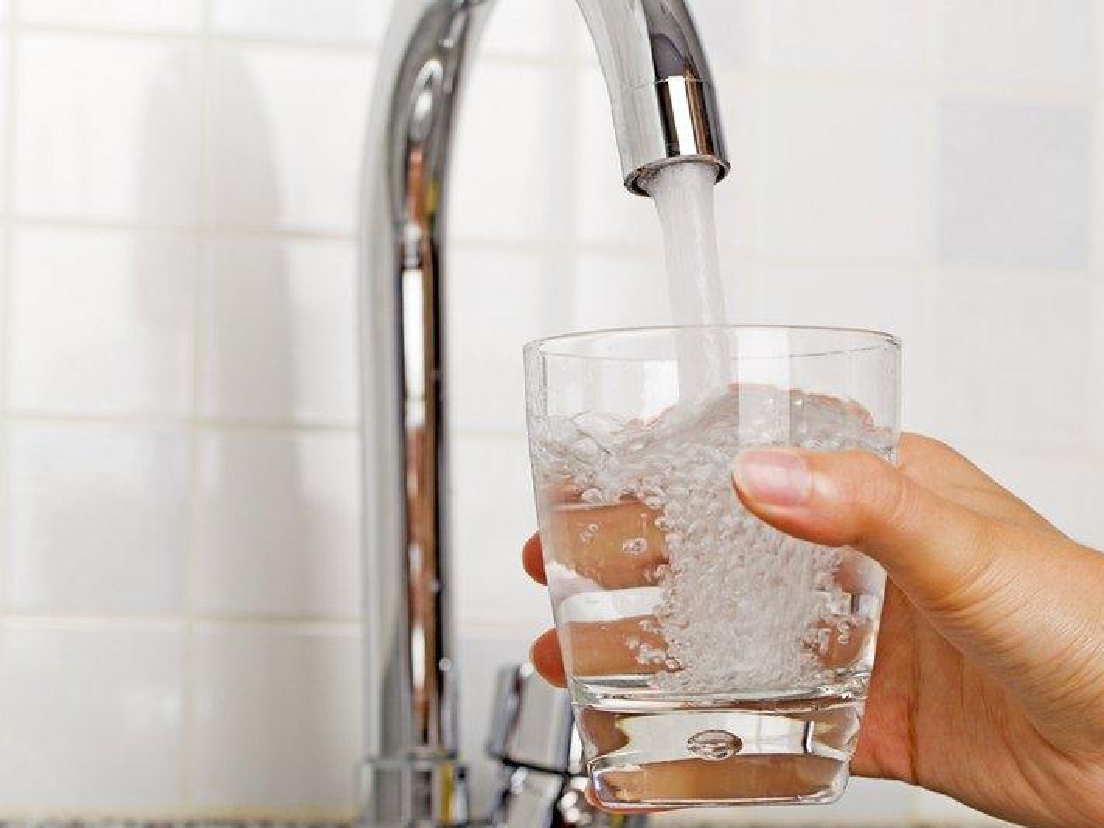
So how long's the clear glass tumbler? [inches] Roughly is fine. About 4 inches
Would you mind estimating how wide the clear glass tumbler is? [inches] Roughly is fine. About 3 inches
